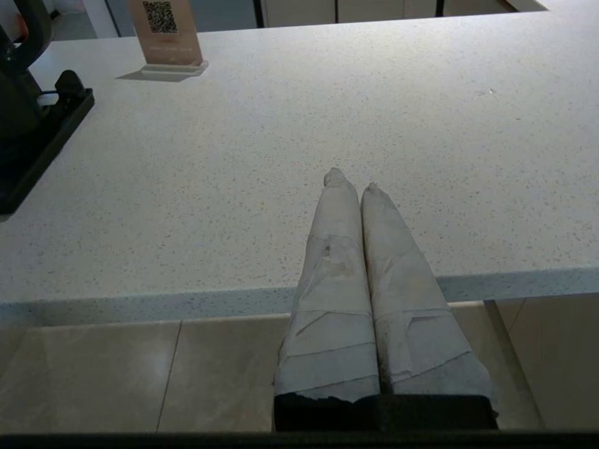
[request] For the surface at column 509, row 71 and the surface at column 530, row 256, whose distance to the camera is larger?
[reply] the surface at column 509, row 71
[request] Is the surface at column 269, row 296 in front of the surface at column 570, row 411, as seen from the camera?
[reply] yes
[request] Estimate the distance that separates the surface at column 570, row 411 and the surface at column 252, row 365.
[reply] roughly 82.7 cm
